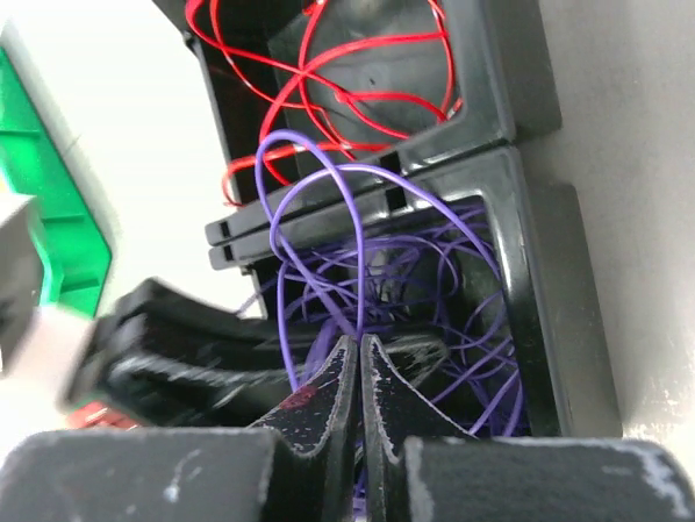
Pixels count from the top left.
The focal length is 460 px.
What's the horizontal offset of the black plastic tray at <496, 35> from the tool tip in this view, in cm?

right 3 centimetres

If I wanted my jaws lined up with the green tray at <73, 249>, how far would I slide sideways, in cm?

left 28 centimetres

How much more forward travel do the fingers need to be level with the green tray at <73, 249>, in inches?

9 inches

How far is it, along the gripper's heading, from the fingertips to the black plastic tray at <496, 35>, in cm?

3 centimetres

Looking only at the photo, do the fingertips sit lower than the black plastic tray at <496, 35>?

yes

